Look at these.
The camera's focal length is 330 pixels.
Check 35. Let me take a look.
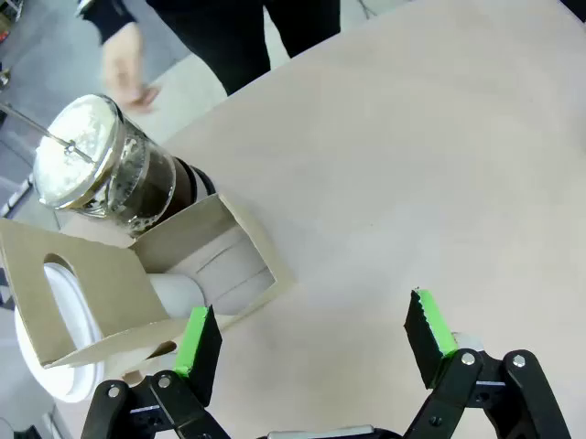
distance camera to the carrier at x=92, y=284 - 17.3 centimetres.
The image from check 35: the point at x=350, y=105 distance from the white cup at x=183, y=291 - 26.1 centimetres.
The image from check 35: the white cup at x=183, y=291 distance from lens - 30.0 centimetres.
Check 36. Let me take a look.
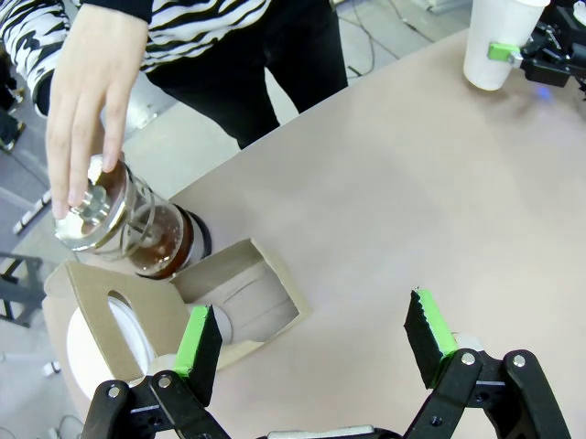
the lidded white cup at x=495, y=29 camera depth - 27.3 centimetres.
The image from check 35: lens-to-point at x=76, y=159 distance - 19.5 centimetres.
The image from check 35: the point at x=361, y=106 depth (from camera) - 34.7 centimetres.
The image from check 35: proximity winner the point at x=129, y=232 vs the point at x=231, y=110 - The point at x=129, y=232.
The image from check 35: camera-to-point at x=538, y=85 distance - 31.7 centimetres.
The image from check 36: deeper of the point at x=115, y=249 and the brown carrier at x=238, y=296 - The brown carrier at x=238, y=296.
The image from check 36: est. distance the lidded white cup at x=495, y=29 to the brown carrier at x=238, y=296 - 42.6 centimetres.
